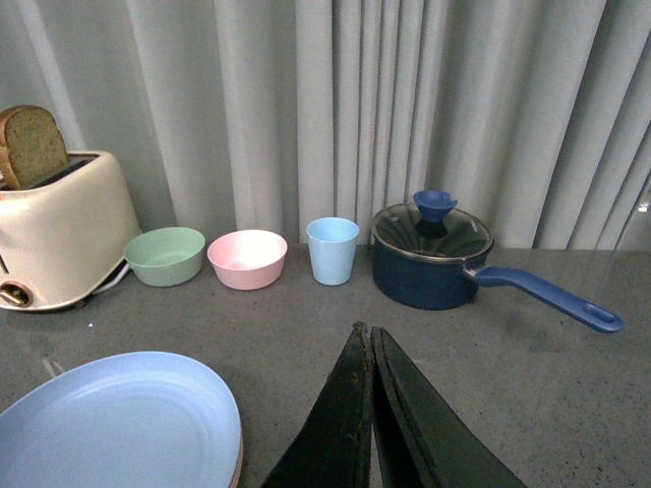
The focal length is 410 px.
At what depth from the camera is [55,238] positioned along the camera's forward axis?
1.637ft

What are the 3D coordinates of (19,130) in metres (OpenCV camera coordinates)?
(-0.384, -0.149, 0.503)

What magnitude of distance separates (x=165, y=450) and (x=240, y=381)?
0.108m

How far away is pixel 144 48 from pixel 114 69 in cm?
9.0

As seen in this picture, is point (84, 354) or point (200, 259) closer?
point (84, 354)

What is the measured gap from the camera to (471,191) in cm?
66.4

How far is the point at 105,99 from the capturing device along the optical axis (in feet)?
2.043

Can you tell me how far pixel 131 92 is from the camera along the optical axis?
62.7 cm

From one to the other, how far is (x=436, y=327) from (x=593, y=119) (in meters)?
0.401

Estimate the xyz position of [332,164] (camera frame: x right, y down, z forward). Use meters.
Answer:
(0.010, -0.133, 0.637)

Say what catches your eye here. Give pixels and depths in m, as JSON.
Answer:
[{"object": "light blue plate", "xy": [113, 421], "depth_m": 0.379}]

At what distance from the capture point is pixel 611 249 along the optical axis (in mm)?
713

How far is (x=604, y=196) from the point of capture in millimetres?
668

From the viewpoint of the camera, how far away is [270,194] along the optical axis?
678 mm

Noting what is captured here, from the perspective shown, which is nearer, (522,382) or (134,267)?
(522,382)

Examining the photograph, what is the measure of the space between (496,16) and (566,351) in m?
0.444

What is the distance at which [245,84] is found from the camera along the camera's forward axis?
57.4cm
